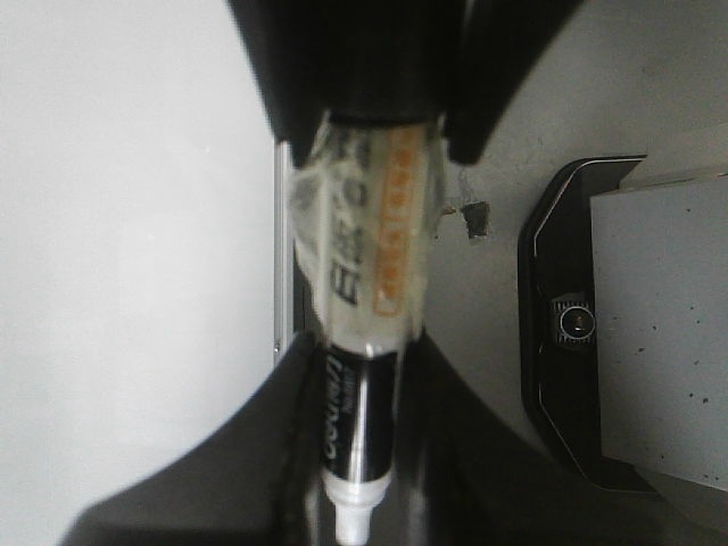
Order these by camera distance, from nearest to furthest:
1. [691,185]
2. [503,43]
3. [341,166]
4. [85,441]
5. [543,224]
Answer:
1. [503,43]
2. [341,166]
3. [85,441]
4. [691,185]
5. [543,224]

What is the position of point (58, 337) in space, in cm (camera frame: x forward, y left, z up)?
(29.9, 16.3, -4.8)

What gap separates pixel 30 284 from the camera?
299mm

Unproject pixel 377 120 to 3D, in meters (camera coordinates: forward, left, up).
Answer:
(0.081, -0.002, 0.019)

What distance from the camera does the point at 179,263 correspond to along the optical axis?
326 millimetres

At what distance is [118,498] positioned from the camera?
61mm

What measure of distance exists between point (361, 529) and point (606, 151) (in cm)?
102.5

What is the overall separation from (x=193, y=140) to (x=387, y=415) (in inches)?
10.42

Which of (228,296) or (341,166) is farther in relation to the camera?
(228,296)

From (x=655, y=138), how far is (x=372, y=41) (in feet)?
3.54

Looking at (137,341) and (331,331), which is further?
(137,341)

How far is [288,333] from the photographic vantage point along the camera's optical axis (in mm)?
372

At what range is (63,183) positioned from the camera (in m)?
0.30

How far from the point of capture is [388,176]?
0.09 meters

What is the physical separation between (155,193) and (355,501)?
0.837 ft

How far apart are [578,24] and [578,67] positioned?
0.08m

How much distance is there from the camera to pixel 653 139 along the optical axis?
3.298ft

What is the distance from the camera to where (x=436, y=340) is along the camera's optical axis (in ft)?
3.36

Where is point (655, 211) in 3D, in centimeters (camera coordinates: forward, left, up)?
(67.6, -35.0, 4.4)

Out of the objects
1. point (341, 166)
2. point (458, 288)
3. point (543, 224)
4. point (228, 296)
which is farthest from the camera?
point (458, 288)

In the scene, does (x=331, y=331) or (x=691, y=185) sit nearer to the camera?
(x=331, y=331)

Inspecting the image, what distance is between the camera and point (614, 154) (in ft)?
3.31

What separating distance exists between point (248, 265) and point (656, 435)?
0.56 m
